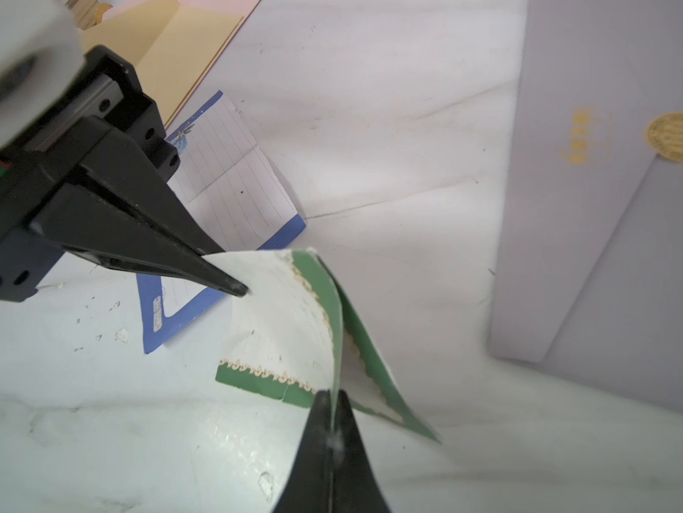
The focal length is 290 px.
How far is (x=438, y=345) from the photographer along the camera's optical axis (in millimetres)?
140

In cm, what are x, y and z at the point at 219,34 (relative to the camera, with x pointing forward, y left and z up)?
(27.5, 12.3, 20.7)

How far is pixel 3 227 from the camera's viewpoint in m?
0.084

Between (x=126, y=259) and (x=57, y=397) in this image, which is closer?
(x=126, y=259)

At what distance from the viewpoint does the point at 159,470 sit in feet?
0.521

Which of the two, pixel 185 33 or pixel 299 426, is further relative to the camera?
pixel 185 33

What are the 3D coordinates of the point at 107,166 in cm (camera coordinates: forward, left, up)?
(10.0, 8.6, 3.1)

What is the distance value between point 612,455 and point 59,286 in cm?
35.8

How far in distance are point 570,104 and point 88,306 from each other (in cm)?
34.1

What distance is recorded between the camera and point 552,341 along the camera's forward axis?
12.8cm

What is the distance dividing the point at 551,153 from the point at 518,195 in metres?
0.028

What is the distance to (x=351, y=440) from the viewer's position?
75 millimetres

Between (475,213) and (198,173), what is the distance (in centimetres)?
20.1

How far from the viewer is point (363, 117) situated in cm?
19.3

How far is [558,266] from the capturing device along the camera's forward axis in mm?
136

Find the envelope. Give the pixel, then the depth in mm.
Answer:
(639, 222), 132 mm

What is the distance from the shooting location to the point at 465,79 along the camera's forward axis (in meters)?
0.180

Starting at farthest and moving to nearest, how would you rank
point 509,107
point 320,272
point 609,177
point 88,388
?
point 88,388
point 509,107
point 609,177
point 320,272
